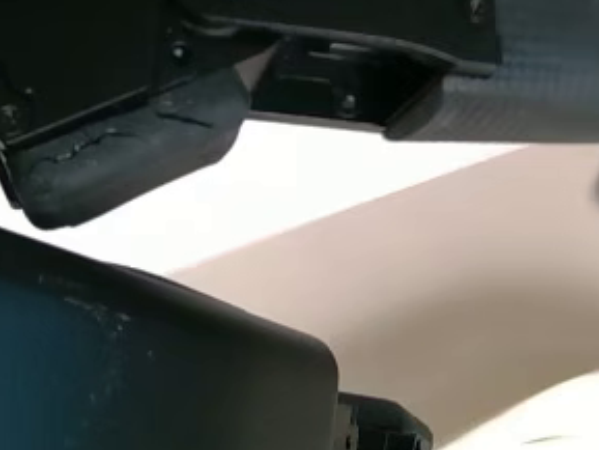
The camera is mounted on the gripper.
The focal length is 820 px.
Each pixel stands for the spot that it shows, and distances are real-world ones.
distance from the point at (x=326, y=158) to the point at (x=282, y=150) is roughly 7.5 centimeters
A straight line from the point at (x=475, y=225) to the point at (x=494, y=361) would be 18.7 centimeters long.
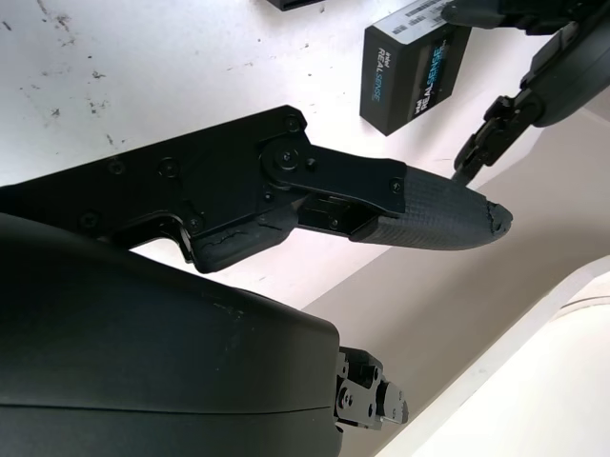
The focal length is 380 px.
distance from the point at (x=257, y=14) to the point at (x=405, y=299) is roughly 80.9 centimeters
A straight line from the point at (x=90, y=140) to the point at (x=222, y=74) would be 9.4 centimeters long.
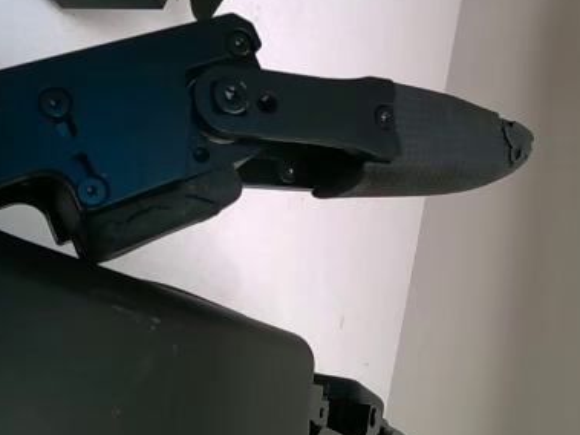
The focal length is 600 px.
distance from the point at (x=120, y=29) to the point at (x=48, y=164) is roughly 15.7 centimeters
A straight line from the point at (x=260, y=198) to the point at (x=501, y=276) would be 55.9 centimeters long.
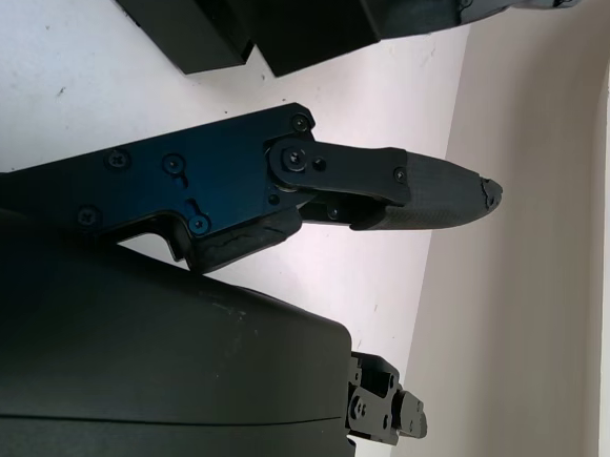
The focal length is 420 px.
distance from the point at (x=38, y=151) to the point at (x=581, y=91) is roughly 105.6 centimeters
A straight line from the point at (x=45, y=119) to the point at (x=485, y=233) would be 82.5 centimeters long.
